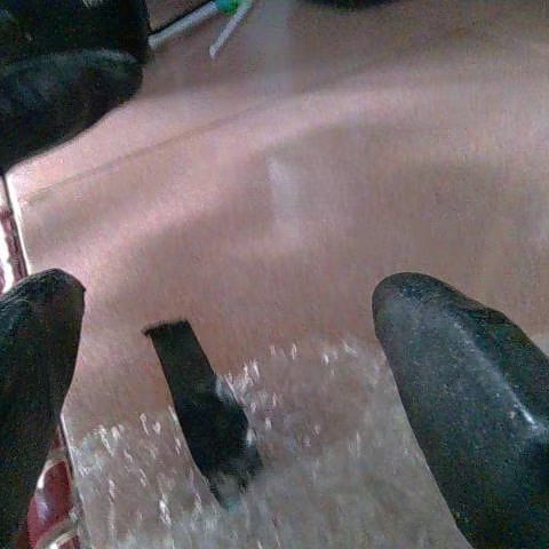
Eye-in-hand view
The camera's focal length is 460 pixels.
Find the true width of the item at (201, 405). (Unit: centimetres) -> 1.7
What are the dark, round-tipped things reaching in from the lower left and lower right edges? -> They are the fingers of a gripper.
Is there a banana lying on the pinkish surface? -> No, there is no banana on the surface.
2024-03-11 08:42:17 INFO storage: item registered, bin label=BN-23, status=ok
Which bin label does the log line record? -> BN-23
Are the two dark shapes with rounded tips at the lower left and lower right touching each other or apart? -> They are apart, with a gap between them.
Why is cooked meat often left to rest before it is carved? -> Resting helps the meat keep more of its juices when it is cut.
